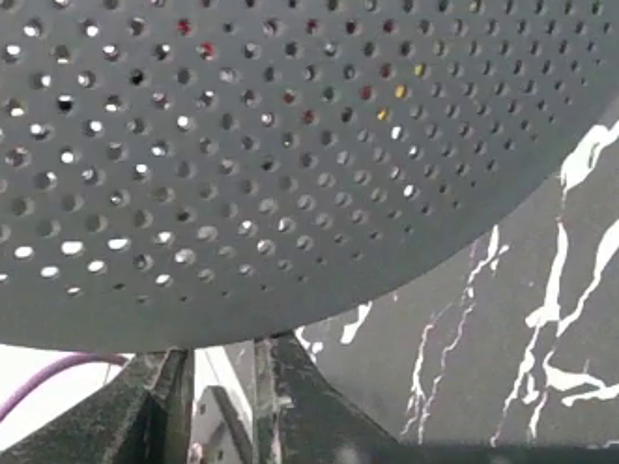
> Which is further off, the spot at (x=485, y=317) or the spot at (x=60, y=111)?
The spot at (x=485, y=317).
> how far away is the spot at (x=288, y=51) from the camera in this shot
9.8 centimetres.
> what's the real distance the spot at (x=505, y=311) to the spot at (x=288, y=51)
18.0 centimetres.
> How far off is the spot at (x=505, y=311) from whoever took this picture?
25.9 centimetres.
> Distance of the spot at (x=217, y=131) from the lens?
9.7 centimetres.
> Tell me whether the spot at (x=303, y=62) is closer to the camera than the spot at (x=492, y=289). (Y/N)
Y.
